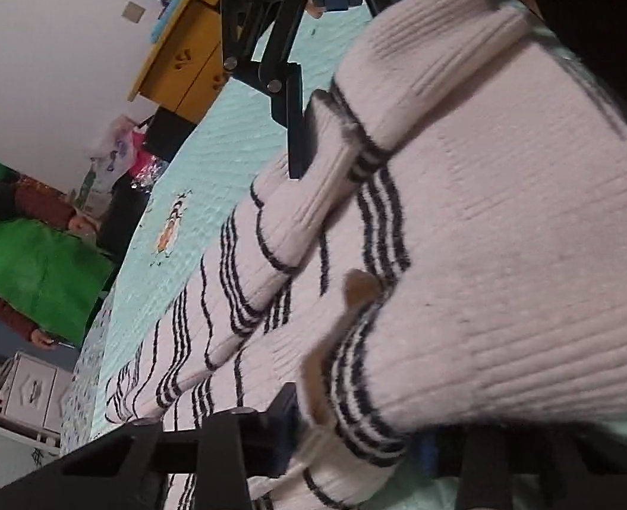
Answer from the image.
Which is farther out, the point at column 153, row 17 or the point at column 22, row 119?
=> The point at column 22, row 119 lies farther out.
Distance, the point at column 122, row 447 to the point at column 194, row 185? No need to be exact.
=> They're about 64 cm apart.
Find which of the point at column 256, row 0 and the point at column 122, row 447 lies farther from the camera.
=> That would be the point at column 256, row 0.
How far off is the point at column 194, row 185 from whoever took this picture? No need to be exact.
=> Depth: 69 cm.
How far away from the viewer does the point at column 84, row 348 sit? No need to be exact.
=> The depth is 142 cm.
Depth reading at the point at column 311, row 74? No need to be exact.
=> The depth is 43 cm.
